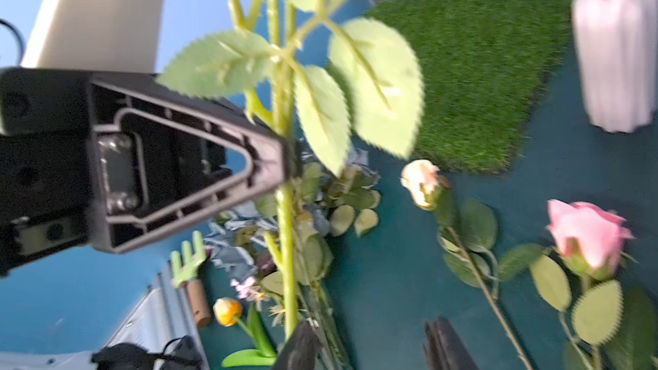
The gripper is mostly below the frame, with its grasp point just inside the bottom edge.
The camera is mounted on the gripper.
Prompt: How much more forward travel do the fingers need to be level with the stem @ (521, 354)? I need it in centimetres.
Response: 13.1 centimetres.

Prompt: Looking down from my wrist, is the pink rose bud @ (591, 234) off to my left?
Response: No.

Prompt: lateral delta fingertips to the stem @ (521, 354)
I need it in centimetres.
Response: 13.9 centimetres right.

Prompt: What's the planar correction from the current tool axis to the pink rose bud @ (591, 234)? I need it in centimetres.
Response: 19.4 centimetres right, 9.9 centimetres down.

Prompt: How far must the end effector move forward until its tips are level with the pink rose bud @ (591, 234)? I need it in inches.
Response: 6.6 inches.

